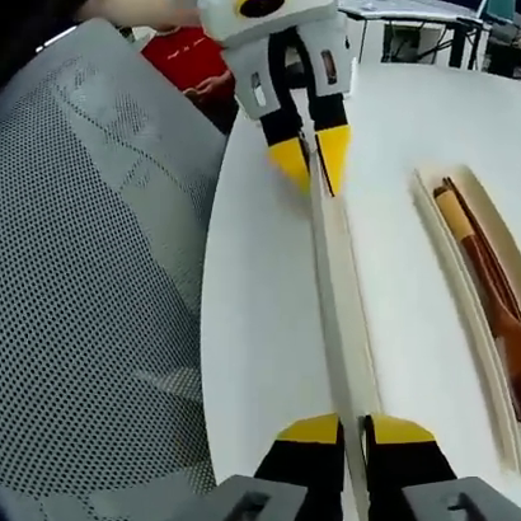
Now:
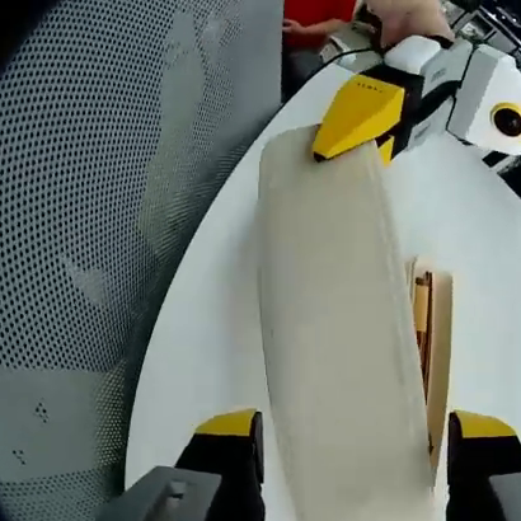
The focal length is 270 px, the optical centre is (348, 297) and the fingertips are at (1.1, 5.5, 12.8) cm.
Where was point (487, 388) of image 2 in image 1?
out of view
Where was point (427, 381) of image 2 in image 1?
[508, 288]
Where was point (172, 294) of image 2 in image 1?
[206, 333]
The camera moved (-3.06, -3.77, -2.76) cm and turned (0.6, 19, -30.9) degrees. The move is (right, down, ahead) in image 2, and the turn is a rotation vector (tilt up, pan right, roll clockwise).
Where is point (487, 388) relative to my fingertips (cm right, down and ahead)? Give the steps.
In image 1: out of view, so can't triangulate
Estimated depth ≈ 27.3 cm
Right of the camera ≈ 16.3 cm
Down from the camera ≈ 10.7 cm
From the fingertips = (right, down, depth) - fingertips = (16.3, 10.7, 27.3) - (1.1, 5.5, 12.8) = (15.2, 5.2, 14.5) cm
Would closing now pinch that exact spot? no
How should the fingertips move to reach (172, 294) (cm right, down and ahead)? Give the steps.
In image 1: (206, 333)
Lens distortion: noticeable, but triangulation still works here
Without the rotation = (206, 333) rotated by (-0.6, -19, 30.9) degrees = (67, 217)
Parallax in x = 67 - 172 = -105 px
Pixels from centre = 67 - 348 = -281 px
Depth = (focal length * move right - pixels from centre * move ahead) / parallax = (270 * (-3.06) - (-281) * (-2.76)) / (-105) = (-826.2 - 775.56) / (-105) = -1601.76 / (-105) = 15.3 cm
Right of the camera ≈ -11.9 cm
Down from the camera ≈ -0.2 cm
From the fingertips = (right, down, depth) - fingertips = (-11.9, -0.2, 15.3) - (1.1, 5.5, 12.8) = (-13.0, -5.7, 2.5) cm
Would closing now pinch that exact spot? no
